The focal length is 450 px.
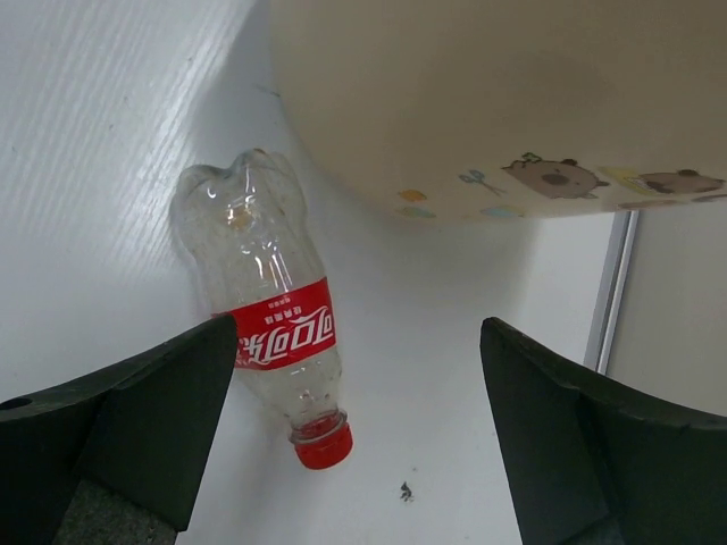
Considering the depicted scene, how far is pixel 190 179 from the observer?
0.647 ft

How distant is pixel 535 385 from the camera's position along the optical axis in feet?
0.320

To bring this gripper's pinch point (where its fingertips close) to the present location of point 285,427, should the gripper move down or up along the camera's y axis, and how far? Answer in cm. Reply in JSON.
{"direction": "down", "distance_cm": 6.4}

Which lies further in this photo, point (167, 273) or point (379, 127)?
point (167, 273)

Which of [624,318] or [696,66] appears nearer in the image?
[696,66]

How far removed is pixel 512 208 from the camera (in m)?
0.188

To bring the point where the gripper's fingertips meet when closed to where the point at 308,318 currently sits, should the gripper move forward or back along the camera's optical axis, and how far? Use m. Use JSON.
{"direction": "forward", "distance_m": 0.053}

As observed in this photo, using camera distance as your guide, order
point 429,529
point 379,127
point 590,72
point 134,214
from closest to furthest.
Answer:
point 590,72 < point 379,127 < point 134,214 < point 429,529

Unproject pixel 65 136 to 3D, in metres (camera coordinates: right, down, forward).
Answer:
(-0.146, -0.063, 0.208)

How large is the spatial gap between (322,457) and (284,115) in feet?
0.619

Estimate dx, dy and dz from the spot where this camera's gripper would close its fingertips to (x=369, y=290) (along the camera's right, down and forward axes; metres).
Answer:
(0.003, -0.006, 0.134)

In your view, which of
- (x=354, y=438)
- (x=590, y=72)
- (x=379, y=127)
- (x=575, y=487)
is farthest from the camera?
(x=354, y=438)

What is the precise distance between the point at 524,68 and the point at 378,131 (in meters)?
0.080

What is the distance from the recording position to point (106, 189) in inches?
8.48

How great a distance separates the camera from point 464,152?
0.160 metres

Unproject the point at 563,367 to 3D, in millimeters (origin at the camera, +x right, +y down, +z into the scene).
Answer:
(42, 22, 98)

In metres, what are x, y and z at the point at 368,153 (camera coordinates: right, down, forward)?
(-0.002, -0.053, 0.204)

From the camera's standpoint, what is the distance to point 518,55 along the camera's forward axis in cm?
11.3

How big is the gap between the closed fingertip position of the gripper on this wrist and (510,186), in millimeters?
78

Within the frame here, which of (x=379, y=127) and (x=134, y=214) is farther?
(x=134, y=214)

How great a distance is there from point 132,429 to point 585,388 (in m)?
0.089

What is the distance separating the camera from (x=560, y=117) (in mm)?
121

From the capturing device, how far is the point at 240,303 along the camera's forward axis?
0.644 ft

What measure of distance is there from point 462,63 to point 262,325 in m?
0.132

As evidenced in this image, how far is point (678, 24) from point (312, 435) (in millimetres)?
210

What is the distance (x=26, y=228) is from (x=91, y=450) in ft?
0.573

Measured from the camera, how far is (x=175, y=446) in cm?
10.5
